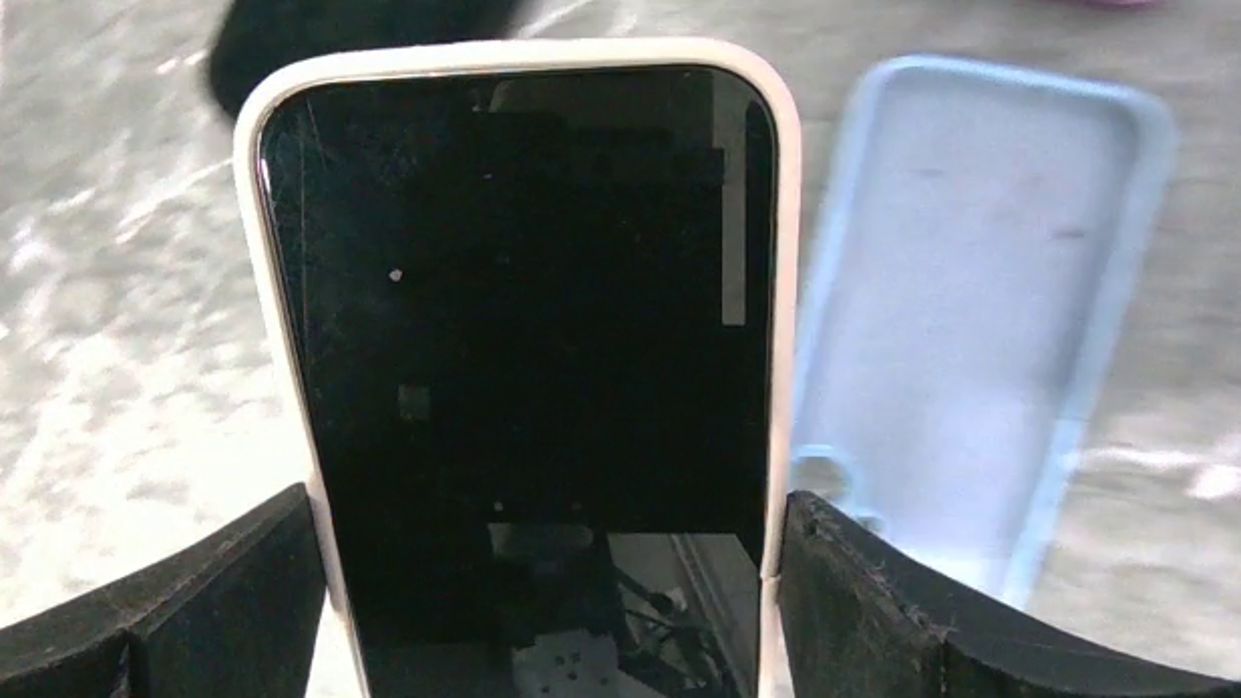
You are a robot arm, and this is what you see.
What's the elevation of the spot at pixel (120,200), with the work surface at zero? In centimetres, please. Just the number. 0.0
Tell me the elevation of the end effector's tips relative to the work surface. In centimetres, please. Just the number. 11.8
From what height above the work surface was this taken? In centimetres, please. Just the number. 25.7
